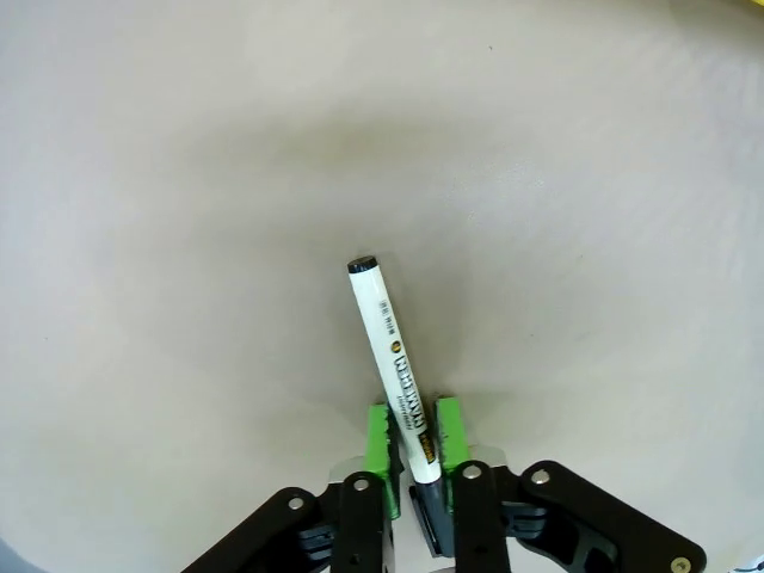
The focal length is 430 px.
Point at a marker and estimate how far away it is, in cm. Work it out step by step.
Position in the image: (367, 281)
Opposite edges: (392, 410), (421, 402)
Span in the image = sqrt((421 - 392)**2 + (410 - 402)**2) = 30 px
True span ~ 1.0 cm
Distance from the camera = focal length * true span / span in the image = 430 * 1.0 / 30 = 14.3 cm
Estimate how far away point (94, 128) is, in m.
0.127
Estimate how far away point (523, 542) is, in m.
0.095
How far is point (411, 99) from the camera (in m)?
0.123
